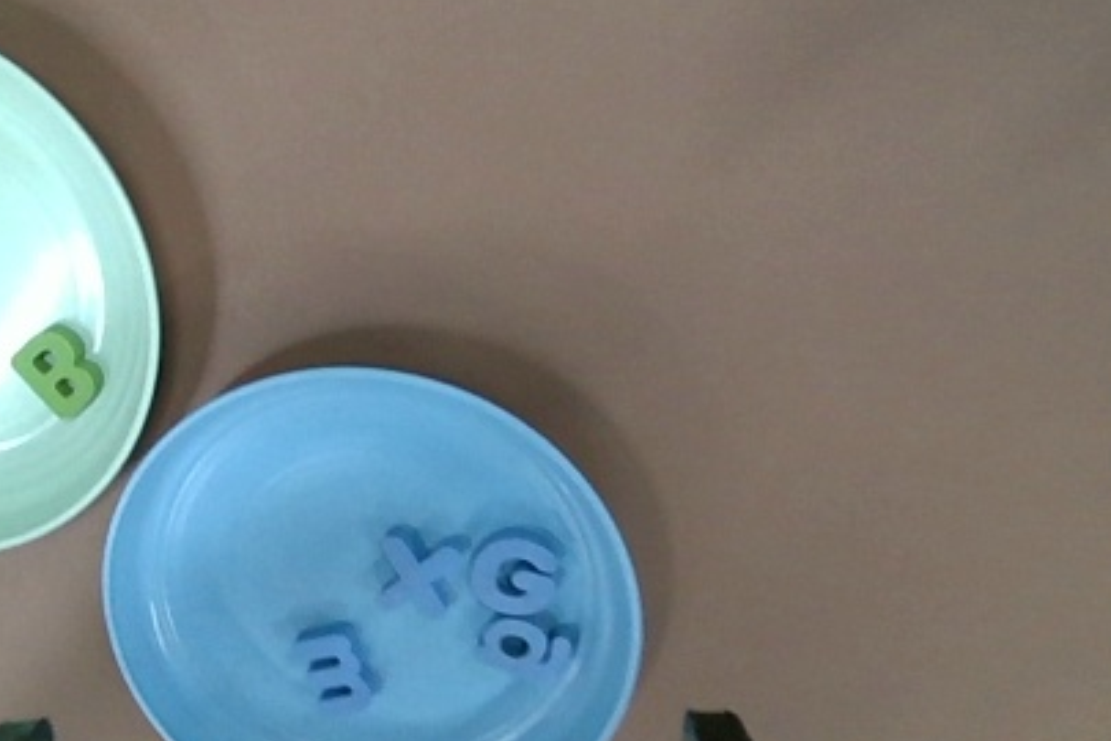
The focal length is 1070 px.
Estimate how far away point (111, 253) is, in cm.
37.0
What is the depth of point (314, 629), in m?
0.416
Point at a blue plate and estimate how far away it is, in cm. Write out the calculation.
Position in the image: (374, 599)
Edge pixels: (105, 605), (637, 605)
Apparent size = 637 - 105 = 532 px
True size ~ 19.7 cm
Distance from the camera = focal length * true size / apparent size = 1070 * 19.7 / 532 = 39.6 cm
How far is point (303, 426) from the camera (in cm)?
38.6
